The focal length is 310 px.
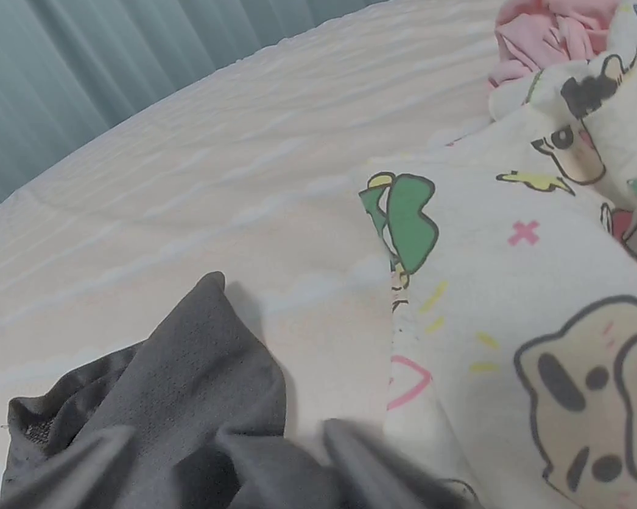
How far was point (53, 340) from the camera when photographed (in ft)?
0.54

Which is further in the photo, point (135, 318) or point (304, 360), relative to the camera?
point (135, 318)

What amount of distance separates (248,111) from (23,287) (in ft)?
1.12

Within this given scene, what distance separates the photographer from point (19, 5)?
25.26 inches

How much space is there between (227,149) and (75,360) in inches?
9.39

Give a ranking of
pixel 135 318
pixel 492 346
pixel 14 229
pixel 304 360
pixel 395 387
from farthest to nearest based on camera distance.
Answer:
pixel 14 229 → pixel 135 318 → pixel 304 360 → pixel 395 387 → pixel 492 346

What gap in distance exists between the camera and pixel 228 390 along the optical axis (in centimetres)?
11.5

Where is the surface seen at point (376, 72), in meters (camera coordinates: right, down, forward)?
(0.075, -0.204, 0.342)

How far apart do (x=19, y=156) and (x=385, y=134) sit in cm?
166.0

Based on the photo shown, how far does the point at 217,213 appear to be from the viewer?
21.8cm

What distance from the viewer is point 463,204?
0.09m

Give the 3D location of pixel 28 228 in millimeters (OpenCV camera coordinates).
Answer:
(-483, -52, 387)

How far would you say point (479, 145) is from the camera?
0.11 meters

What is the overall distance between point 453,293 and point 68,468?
0.372ft

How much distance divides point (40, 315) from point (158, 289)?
13.2 centimetres

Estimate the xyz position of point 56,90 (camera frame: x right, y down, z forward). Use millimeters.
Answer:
(-1011, -710, 903)

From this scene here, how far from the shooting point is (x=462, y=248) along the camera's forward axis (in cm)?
8.8

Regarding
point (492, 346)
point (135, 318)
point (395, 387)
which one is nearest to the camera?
point (492, 346)

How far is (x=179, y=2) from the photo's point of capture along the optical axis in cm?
87.6

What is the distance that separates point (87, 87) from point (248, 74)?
0.91m

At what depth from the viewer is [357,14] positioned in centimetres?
73.9

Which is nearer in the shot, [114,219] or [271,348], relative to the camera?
[271,348]

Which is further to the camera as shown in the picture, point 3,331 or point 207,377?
point 3,331
